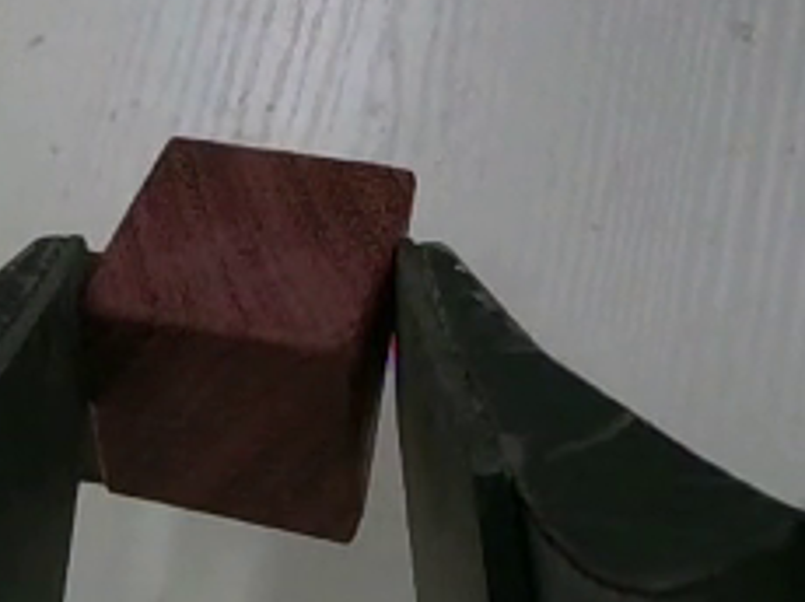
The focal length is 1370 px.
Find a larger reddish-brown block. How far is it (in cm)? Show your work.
Pixel: (236, 295)
Edges: (208, 509), (264, 153)
Size in the image = √((264 − 208)² + (509 − 153)²) = 360 px
Real size ≈ 3.9 cm
Distance = focal length × real size / size in the image = 1370 × 3.9 / 360 = 14.8 cm
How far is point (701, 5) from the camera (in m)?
0.248
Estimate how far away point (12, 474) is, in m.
0.105
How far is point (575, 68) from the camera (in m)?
0.249
